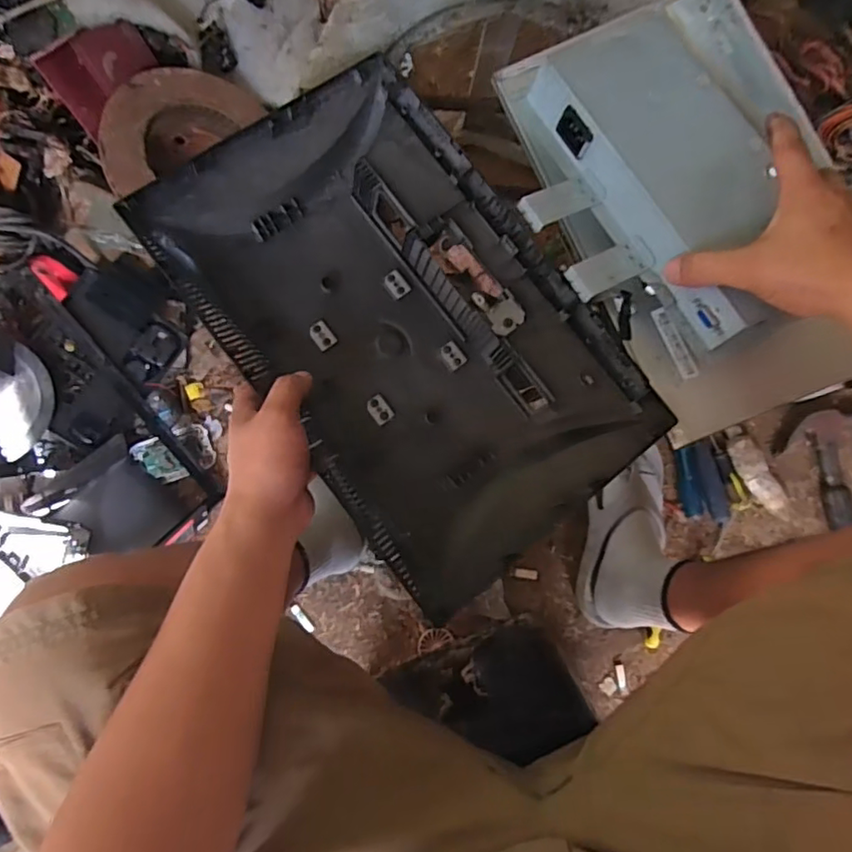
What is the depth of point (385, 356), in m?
0.411
